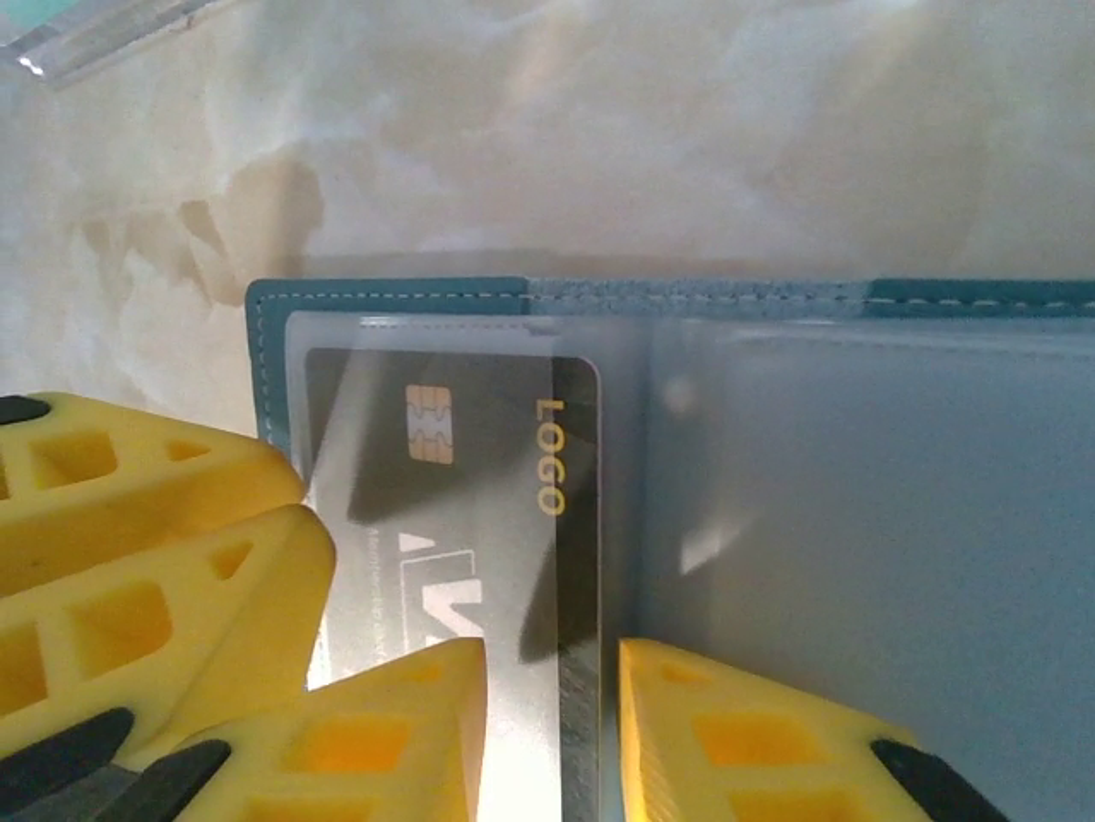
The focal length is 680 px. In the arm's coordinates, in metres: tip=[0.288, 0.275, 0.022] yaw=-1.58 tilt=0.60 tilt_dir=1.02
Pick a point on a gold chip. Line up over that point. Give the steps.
Gold chip: pixel (430, 425)
Where the gripper would land: (560, 665)
Gap right in the picture ≈ -0.019 m
Gap up in the picture ≈ 0.034 m
Picture right, in the arm's axes = (cos(yaw), sin(yaw)) = (cos(-1.58), sin(-1.58)) = (-0.009, -1.000)
Picture up, in the arm's axes = (-sin(yaw), cos(yaw)) = (1.000, -0.009)
Move = gap right × picture right + gap up × picture up = -0.019 × (-0.009, -1.000) + 0.034 × (1.000, -0.009) = (0.034, 0.019) m
Target = tip + move = (0.288, 0.275) + (0.034, 0.019) = (0.322, 0.294) m
Length of the move = √(0.034² + 0.019²) = 0.039 m
Lined up already (within 0.02 m)? 0.039 ≥ 0.02, so no
